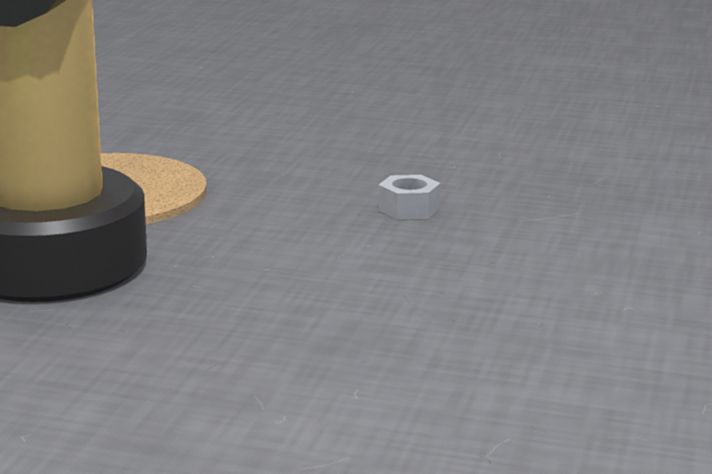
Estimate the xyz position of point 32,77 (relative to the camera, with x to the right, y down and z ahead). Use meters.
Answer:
(-0.129, -0.064, 0.608)

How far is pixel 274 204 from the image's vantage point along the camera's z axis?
0.739 m

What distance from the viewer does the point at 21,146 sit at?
0.619 metres

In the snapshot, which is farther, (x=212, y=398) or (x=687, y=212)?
(x=687, y=212)

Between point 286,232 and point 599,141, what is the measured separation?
8.55 inches

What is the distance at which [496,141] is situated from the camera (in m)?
0.834

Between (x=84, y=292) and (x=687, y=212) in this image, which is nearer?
(x=84, y=292)

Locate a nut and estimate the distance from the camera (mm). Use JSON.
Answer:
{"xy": [409, 197], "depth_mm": 716}

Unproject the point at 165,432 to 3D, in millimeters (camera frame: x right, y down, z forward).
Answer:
(-66, 68, 527)

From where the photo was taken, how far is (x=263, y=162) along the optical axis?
797mm

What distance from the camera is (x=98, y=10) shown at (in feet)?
3.655

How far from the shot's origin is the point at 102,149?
0.815 meters

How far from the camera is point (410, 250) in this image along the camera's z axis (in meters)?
0.685

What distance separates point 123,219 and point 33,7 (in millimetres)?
98

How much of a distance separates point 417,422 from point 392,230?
185mm

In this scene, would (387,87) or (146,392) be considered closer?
(146,392)

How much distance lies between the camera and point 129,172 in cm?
76.9

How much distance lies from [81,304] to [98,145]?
6.8cm
